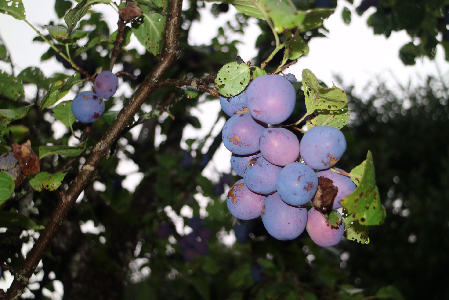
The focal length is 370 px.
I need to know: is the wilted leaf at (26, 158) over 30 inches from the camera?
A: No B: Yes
A
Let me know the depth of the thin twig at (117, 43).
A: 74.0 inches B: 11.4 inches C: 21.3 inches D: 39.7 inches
B
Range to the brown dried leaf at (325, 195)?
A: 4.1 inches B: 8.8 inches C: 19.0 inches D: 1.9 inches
B
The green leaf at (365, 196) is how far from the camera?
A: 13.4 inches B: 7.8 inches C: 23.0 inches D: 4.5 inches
B
